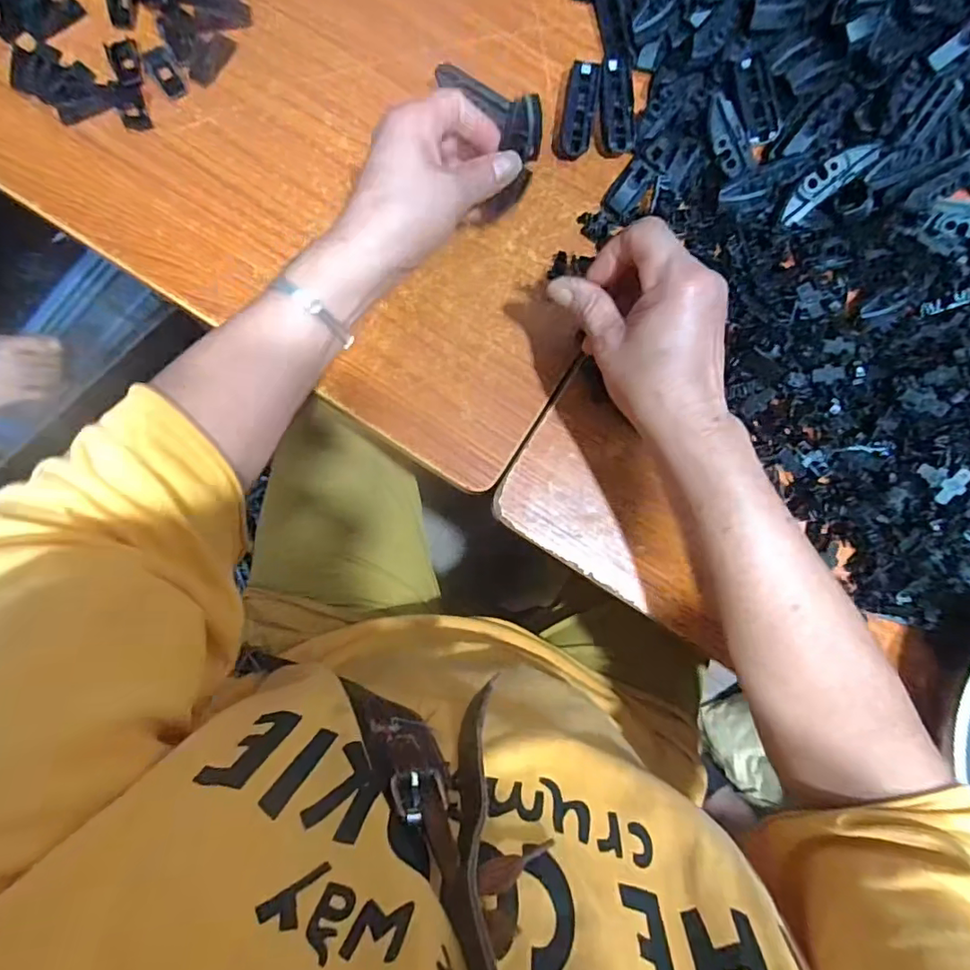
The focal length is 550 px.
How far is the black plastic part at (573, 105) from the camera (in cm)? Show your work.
Edges: (587, 62), (568, 161)
Actual size ~ 7.6 cm
Size in the image = sqrt((587 - 568)**2 + (161 - 62)**2) = 101 px
Distance = focal length * actual size / size in the image = 550 * 7.6 / 101 = 41.4 cm
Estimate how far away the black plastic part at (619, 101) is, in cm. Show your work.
Edges: (614, 57), (618, 155)
Actual size ~ 7.3 cm
Size in the image = sqrt((618 - 614)**2 + (155 - 57)**2) = 98 px
Distance = focal length * actual size / size in the image = 550 * 7.3 / 98 = 41.0 cm
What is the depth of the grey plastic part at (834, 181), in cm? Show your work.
Edges: (779, 222), (879, 144)
Actual size ~ 8.6 cm
Size in the image = sqrt((879 - 779)**2 + (222 - 144)**2) = 127 px
Distance = focal length * actual size / size in the image = 550 * 8.6 / 127 = 37.2 cm
